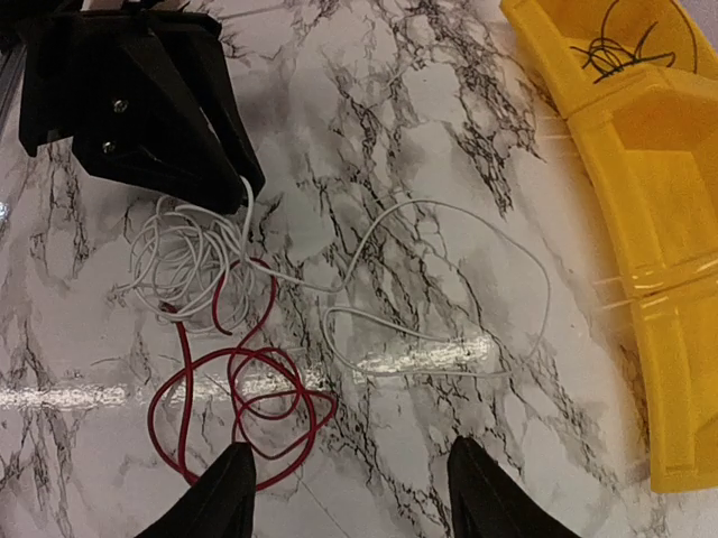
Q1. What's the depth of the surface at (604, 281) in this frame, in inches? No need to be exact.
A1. 8

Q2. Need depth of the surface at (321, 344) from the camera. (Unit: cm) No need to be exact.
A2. 20

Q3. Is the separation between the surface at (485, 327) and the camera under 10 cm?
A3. No.

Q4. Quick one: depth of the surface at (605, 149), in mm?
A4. 191

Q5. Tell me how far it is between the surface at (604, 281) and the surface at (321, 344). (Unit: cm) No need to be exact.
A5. 18

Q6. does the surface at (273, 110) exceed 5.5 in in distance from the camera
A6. Yes.

